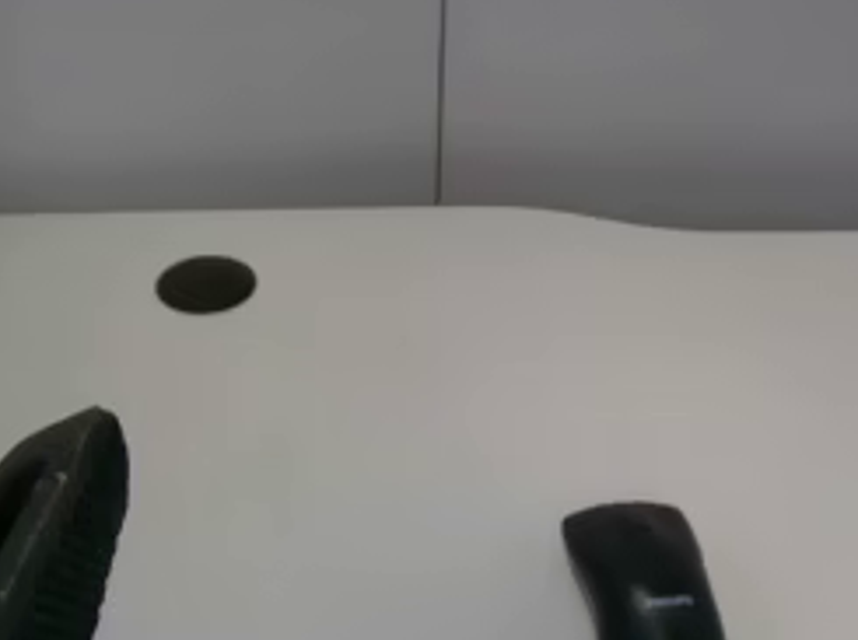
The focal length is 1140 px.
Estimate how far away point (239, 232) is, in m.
0.716
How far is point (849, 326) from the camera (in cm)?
67.3
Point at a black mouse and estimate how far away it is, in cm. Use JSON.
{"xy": [635, 550], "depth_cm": 49.4}
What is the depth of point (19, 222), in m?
0.715
